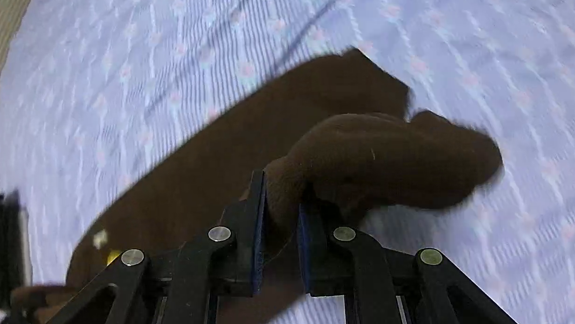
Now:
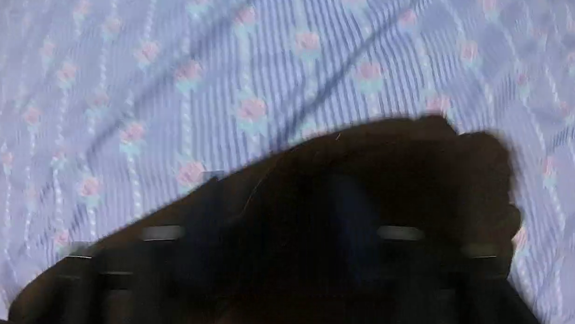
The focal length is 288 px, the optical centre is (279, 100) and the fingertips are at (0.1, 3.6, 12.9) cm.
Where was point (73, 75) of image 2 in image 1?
[129, 72]
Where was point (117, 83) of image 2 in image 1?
[161, 71]
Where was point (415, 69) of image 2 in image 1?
[348, 28]
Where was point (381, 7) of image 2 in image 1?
out of view
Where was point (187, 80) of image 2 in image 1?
[207, 60]
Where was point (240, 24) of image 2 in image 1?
[236, 23]
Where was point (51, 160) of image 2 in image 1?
[117, 129]
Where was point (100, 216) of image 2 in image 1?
[153, 153]
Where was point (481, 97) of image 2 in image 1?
[399, 39]
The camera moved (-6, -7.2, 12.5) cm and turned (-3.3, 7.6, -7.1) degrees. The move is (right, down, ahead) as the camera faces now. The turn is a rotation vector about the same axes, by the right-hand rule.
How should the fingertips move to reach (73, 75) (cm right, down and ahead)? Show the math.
Match in image 1: (129, 72)
Lens distortion: large, but it has little effect on this depth
With the camera's turn undone = (129, 72) rotated by (3.3, -7.6, 7.1) degrees = (81, 29)
Disparity in y = 29 - 75 = -46 px
Pixels from centre = 29 - 100 = -71 px
Depth = (focal length × move down - pixels from centre × move ahead) / disparity = (288 × (-7.2) - (-71) × 12.5) / (-46) = (-2073.6 - (-887.5)) / (-46) = -1186.1 / (-46) = 25.8 cm
Right of the camera ≈ -22.8 cm
Down from the camera ≈ -2.8 cm
From the fingertips = (right, down, depth) - fingertips = (-22.8, -2.8, 25.8) - (0.1, 3.6, 12.9) = (-22.9, -6.4, 12.9) cm
Between the fingers? no
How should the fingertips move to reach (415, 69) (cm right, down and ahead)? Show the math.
Match in image 1: (348, 28)
Lens distortion: too large to triangulate
Depth ≈ 21.1 cm
Right of the camera ≈ 10.9 cm
Down from the camera ≈ -2.5 cm
From the fingertips = (right, down, depth) - fingertips = (10.9, -2.5, 21.1) - (0.1, 3.6, 12.9) = (10.8, -6.1, 8.2) cm
Between the fingers? no
